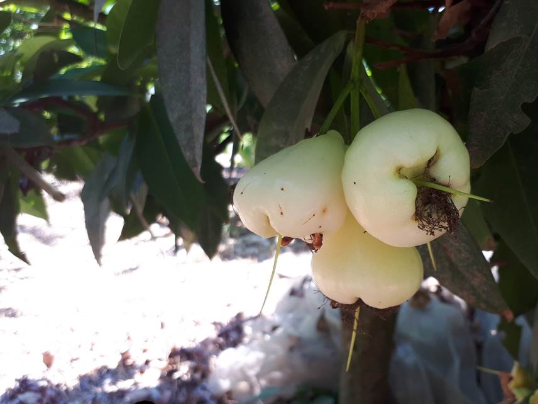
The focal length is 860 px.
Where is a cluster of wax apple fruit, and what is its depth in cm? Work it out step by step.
Pixel: (369, 201)
Endpoints: (260, 235), (467, 162)
Apparent span = sqrt((467 - 260)^2 + (235 - 162)^2) = 219 px
Real span ≈ 7.5 cm
Depth = focal length * real span / apparent span = 860 * 7.5 / 219 = 29.5 cm
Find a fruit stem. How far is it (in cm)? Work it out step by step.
Pixel: (357, 75)
Endpoints: (352, 140), (361, 16)
Apparent span = sqrt((361 - 352)^2 + (140 - 16)^2) = 124 px
Real span ≈ 4.6 cm
Depth = focal length * real span / apparent span = 860 * 4.6 / 124 = 31.9 cm
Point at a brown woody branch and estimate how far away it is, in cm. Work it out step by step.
Pixel: (444, 50)
Endpoints: (376, 68), (503, 0)
Apparent span = sqrt((503 - 376)^2 + (68 - 0)^2) = 144 px
Real span ≈ 6.3 cm
Depth = focal length * real span / apparent span = 860 * 6.3 / 144 = 37.6 cm
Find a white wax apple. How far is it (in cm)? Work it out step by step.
Pixel: (396, 169)
Endpoints: (366, 230), (439, 116)
Apparent span = sqrt((439 - 366)^2 + (230 - 116)^2) = 135 px
Real span ≈ 4.4 cm
Depth = focal length * real span / apparent span = 860 * 4.4 / 135 = 28.0 cm
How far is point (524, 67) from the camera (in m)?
0.337
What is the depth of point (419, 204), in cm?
28.5
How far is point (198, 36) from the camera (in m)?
0.339
